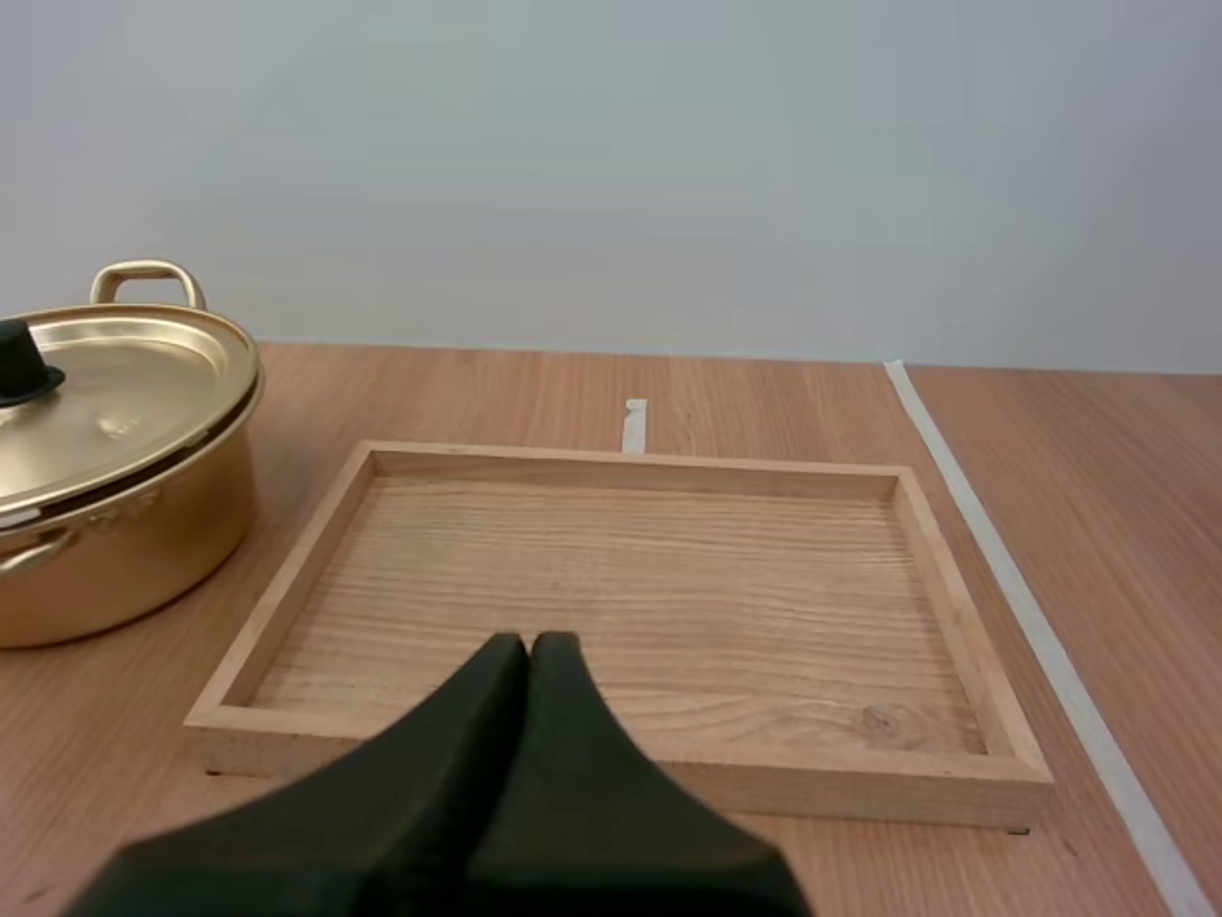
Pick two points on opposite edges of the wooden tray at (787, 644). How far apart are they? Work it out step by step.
True span ≈ 25.9 cm
Edge pixels: (258, 605), (993, 650)
Span in pixels = √((993 − 258)² + (650 − 605)²) = 736 px
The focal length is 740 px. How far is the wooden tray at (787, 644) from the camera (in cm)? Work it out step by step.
Distance = focal length × true span / span in pixels = 740 × 25.9 / 736 = 26.0 cm
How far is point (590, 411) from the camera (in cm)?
42.4
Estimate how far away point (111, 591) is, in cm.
27.0
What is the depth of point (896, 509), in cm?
33.6
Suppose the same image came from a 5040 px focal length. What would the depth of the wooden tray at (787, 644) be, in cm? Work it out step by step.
Distance = focal length × true span / span in pixels = 5040 × 25.9 / 736 = 177.4 cm
